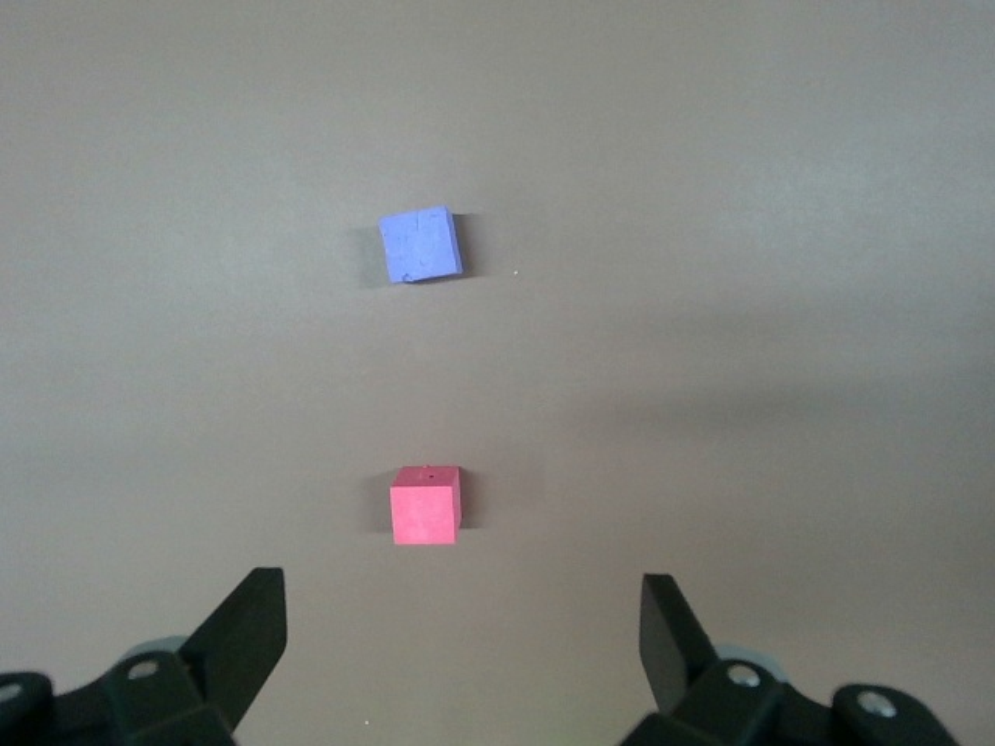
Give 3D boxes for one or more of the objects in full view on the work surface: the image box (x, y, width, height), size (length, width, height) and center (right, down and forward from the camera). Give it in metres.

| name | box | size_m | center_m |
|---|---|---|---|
| pink cube | [390, 466, 72, 78] | [0.066, 0.064, 0.058] | [-0.067, 0.126, 0.602] |

